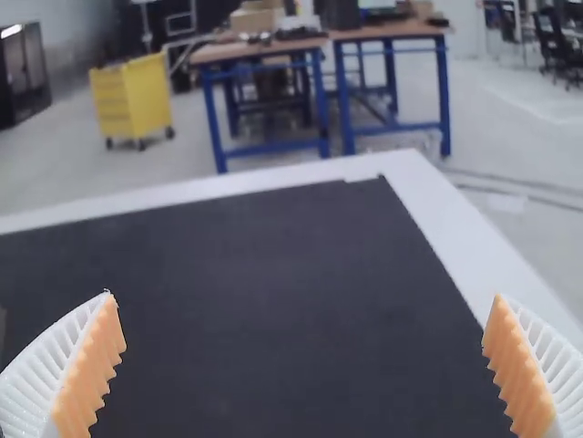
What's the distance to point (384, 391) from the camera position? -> roughly 47.0 cm
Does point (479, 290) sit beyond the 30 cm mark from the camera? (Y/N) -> Y
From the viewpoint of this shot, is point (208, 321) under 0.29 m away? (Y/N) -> N
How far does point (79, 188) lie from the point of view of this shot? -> roughly 376.7 cm
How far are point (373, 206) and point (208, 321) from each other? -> roughly 40.0 cm
